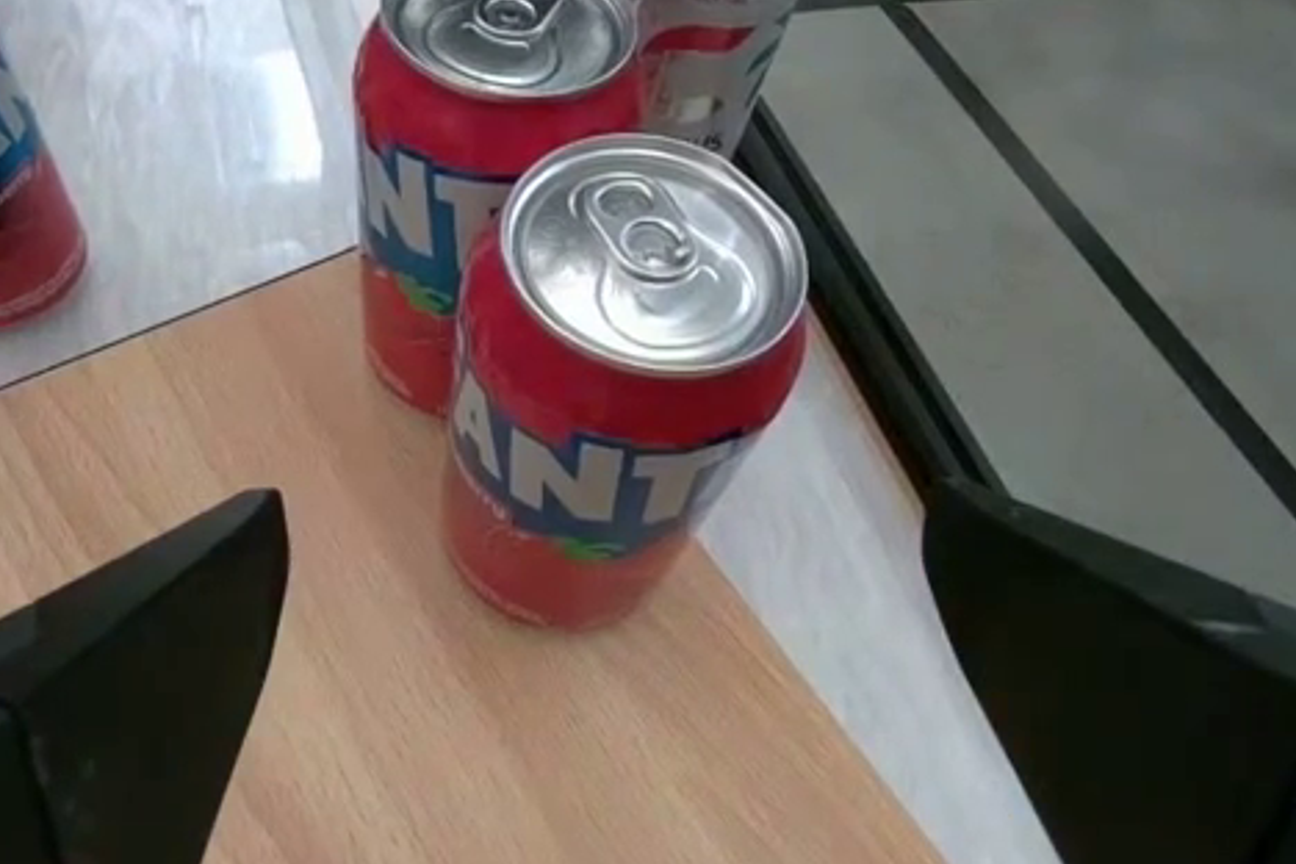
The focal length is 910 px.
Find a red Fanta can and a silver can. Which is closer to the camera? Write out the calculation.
Red Fanta can: pixel (627, 361), depth ~ 14.7 cm
Silver can: pixel (715, 15), depth ~ 25.0 cm
Compare the depths: 14.7 < 25.0
Closer: red Fanta can
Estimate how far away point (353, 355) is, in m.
0.293
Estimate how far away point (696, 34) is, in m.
0.255
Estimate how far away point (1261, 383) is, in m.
1.575
